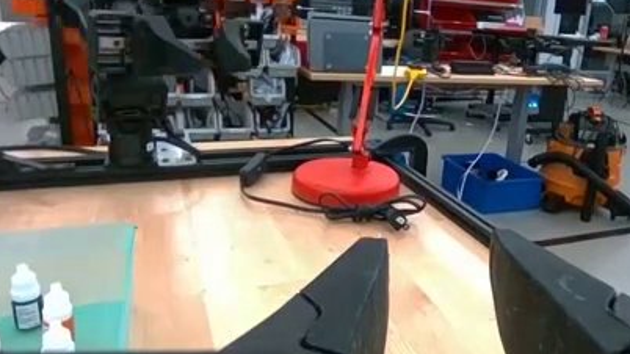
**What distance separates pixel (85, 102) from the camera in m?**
2.50 m

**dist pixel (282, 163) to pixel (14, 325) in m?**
0.41 m

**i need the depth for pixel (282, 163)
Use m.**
0.76 m

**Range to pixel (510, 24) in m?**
3.40 m

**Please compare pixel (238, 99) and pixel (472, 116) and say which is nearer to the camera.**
pixel (238, 99)

